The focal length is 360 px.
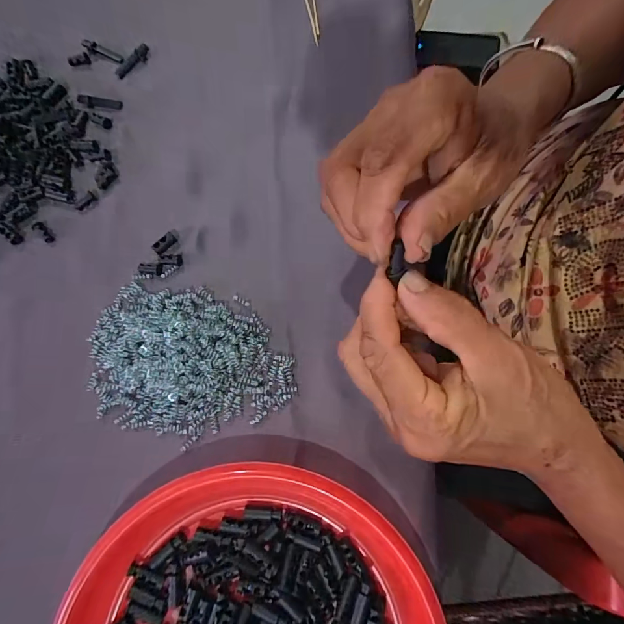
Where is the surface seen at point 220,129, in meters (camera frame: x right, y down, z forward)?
(-0.074, -0.147, 0.294)

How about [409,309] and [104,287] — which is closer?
[409,309]

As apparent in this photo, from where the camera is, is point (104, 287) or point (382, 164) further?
point (104, 287)

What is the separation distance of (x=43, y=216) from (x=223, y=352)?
0.18 m

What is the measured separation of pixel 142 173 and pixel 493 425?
0.30 meters

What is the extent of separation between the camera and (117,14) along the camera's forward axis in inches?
14.63

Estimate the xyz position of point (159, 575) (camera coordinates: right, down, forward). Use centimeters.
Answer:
(-9.7, 16.8, 23.2)

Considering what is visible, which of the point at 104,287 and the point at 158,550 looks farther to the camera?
the point at 104,287

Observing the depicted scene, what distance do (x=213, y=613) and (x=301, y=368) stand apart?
0.16 m

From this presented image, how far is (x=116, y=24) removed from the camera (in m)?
0.38

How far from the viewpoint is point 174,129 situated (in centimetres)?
29.6

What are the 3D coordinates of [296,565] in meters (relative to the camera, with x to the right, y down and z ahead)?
(-0.010, 0.159, 0.228)

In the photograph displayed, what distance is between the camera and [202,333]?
25.7cm

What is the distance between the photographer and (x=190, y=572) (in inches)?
9.12

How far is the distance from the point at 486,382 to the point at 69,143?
339 millimetres

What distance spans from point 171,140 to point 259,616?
343 millimetres

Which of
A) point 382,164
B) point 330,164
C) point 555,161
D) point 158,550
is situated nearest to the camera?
point 382,164

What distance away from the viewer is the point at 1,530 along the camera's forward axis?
248 millimetres

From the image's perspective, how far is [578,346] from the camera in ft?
0.72

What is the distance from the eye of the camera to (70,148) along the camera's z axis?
11.32 inches

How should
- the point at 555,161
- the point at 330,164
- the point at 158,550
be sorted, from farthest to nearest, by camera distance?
the point at 555,161 > the point at 158,550 > the point at 330,164

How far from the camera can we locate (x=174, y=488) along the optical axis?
22.9 centimetres

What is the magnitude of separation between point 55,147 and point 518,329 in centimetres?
38.2
